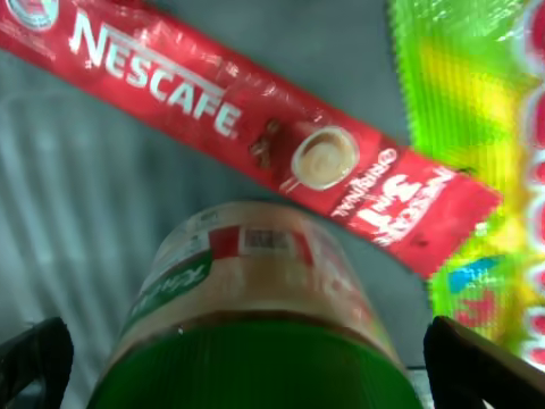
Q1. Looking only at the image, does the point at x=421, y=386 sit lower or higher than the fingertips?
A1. lower

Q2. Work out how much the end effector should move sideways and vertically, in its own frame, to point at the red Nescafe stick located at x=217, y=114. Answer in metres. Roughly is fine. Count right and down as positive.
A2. [-0.01, -0.05]

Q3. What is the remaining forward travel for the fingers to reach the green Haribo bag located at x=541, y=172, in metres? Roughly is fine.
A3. 0.02

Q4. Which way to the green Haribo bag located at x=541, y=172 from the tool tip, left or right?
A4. right

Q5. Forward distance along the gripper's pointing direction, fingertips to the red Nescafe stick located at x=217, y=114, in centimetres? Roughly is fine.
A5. 3

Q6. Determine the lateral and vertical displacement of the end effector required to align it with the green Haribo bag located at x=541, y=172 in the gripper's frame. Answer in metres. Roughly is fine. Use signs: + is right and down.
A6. [0.08, -0.04]

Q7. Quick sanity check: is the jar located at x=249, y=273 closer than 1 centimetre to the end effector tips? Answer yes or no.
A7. no

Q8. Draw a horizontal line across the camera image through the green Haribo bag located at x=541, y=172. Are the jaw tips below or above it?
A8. below

